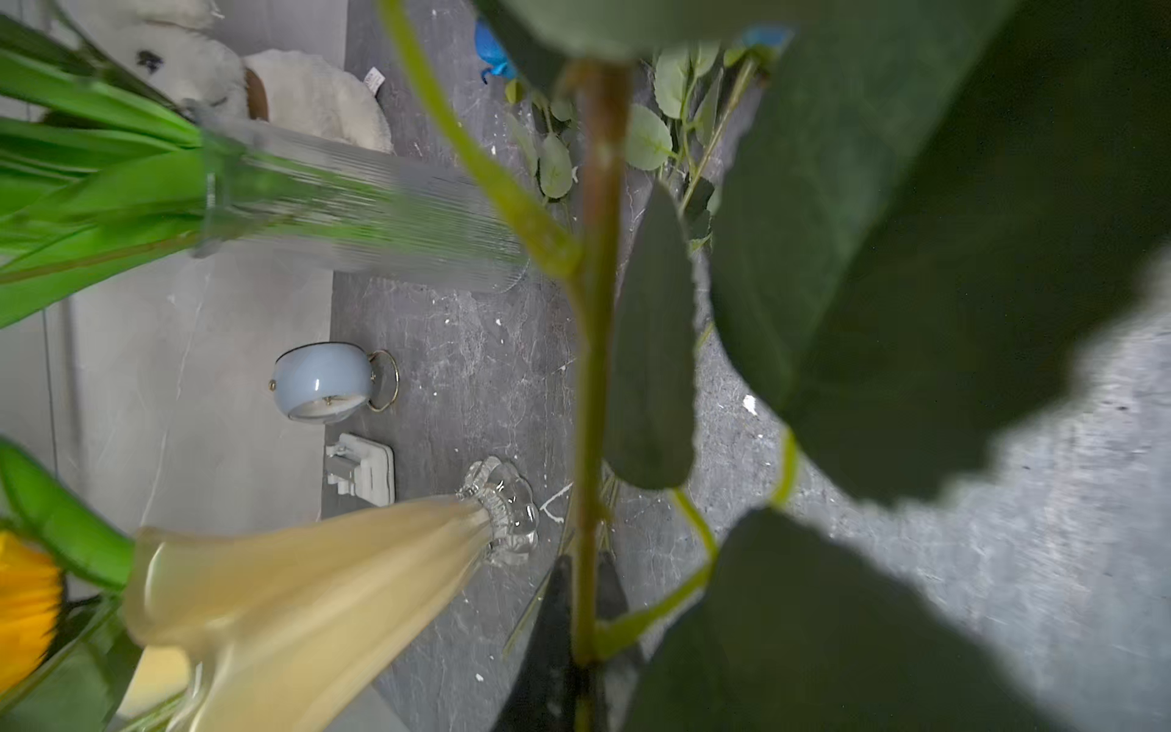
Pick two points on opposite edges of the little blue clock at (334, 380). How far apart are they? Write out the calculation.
Real size ≈ 8.6 cm
Edges: (334, 342), (334, 421)
Apparent size = 421 − 342 = 79 px
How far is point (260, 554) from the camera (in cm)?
21.8
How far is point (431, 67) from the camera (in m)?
0.390
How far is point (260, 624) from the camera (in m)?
0.187
